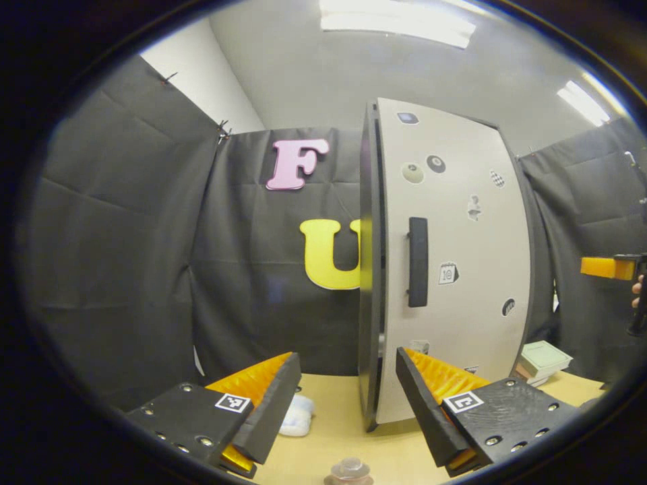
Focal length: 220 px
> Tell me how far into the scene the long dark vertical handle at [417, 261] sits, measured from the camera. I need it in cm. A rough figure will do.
33 cm
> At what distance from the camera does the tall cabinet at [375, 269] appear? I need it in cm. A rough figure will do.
38 cm
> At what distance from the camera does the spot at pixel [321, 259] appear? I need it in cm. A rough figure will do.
90 cm
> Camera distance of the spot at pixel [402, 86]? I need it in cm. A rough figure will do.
157 cm
